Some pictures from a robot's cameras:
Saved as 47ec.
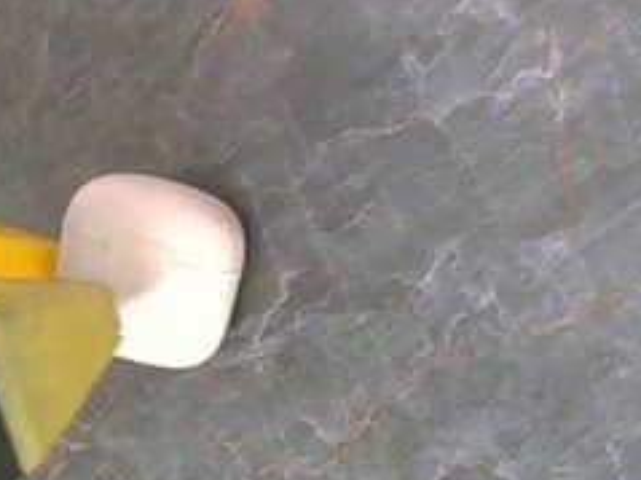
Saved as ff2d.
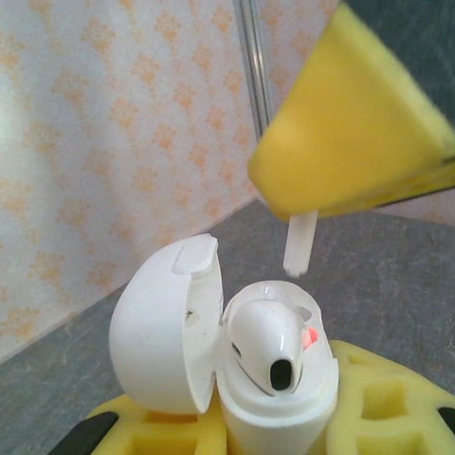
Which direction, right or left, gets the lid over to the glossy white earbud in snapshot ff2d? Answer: right
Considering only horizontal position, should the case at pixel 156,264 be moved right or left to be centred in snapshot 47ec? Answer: right
